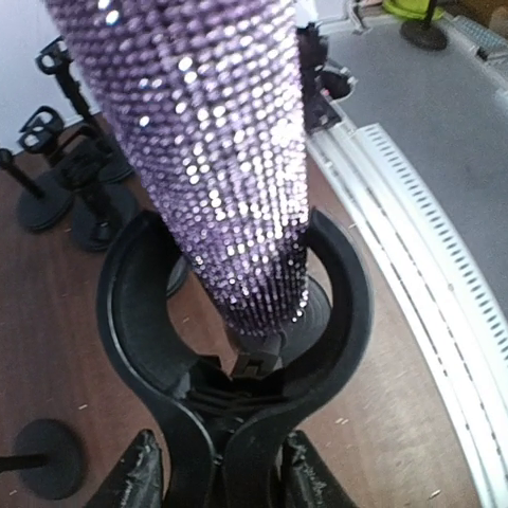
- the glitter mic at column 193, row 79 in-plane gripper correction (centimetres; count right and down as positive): -0.4, -9.1
